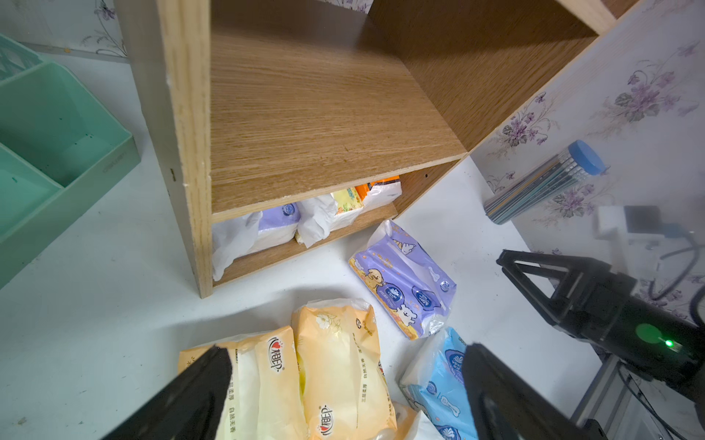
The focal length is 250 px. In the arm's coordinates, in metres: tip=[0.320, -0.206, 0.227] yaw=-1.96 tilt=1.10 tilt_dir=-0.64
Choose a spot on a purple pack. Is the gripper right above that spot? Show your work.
Purple pack: pixel (395, 268)
Going straight down, the gripper lands at: (269, 374)
Offset right in the image ≈ 0.147 m
Offset up in the image ≈ 0.118 m
Image right, in the arm's axes = (cos(yaw), sin(yaw)) = (cos(-1.96), sin(-1.96)) = (-0.379, -0.925)
Image up, in the arm's axes = (-sin(yaw), cos(yaw)) = (0.925, -0.379)
Move = offset right · image right + offset up · image up = 0.147 · (-0.379, -0.925) + 0.118 · (0.925, -0.379) = (0.053, -0.181) m
Goal = tip + move = (0.320, -0.206) + (0.053, -0.181) = (0.373, -0.387) m
Length of the move = √(0.053² + (-0.181)²) = 0.189 m
Lined up (within 0.02 m)? 0.189 ≥ 0.02, so no
